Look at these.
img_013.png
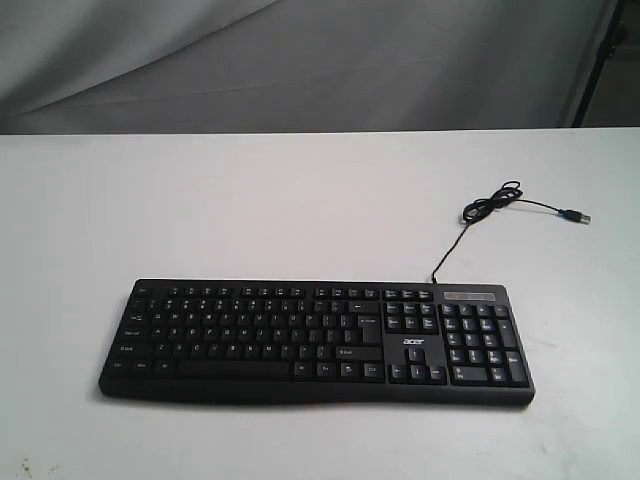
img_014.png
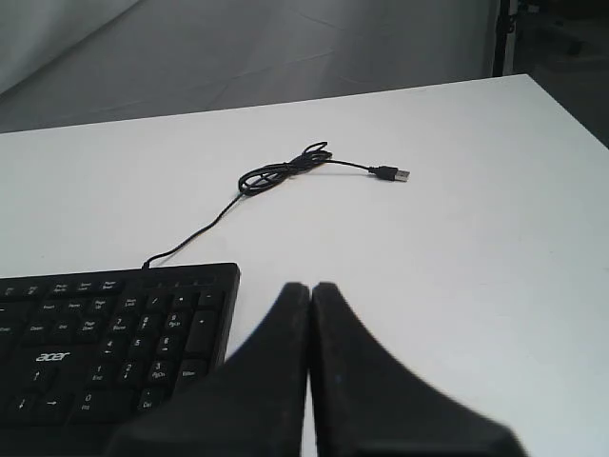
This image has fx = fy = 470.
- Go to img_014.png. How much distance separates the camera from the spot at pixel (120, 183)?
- 21.1 inches
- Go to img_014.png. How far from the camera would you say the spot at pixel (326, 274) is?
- 14.8 inches
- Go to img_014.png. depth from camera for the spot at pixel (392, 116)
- 23.3 inches
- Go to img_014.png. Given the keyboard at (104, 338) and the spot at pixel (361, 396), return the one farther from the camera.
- the keyboard at (104, 338)
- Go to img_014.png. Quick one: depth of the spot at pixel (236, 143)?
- 23.0 inches
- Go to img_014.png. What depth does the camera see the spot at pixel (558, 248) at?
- 14.6 inches
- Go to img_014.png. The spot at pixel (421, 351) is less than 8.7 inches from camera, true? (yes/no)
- no
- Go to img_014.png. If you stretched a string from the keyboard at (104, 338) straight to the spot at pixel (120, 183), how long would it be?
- 10.3 inches
